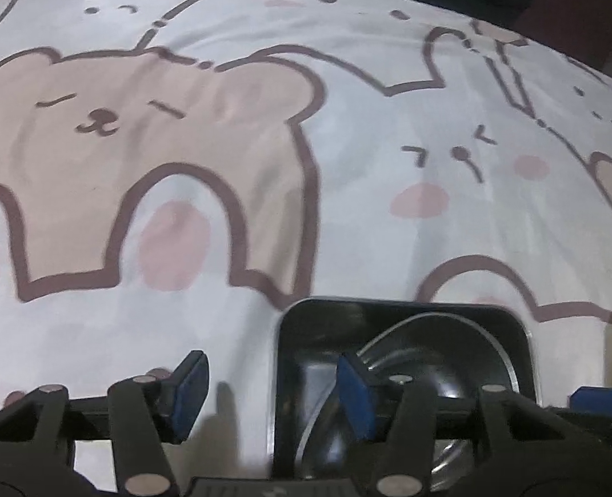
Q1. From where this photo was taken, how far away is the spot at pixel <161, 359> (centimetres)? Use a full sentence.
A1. Seen from the camera, the spot at pixel <161, 359> lies at a depth of 21.5 cm.

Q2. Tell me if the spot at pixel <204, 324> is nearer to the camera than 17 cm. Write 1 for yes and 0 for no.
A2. 0

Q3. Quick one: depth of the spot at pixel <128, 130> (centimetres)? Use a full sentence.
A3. In this image, the depth of the spot at pixel <128, 130> is roughly 29.1 cm.

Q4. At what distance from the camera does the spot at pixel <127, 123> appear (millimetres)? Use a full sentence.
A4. The spot at pixel <127, 123> is at a depth of 295 mm.

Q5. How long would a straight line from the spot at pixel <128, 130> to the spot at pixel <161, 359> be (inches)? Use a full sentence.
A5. The vector from the spot at pixel <128, 130> to the spot at pixel <161, 359> has a length of 6.9 in.

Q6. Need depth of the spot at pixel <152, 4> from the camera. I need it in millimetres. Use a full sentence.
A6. From the lens, the spot at pixel <152, 4> is about 391 mm away.

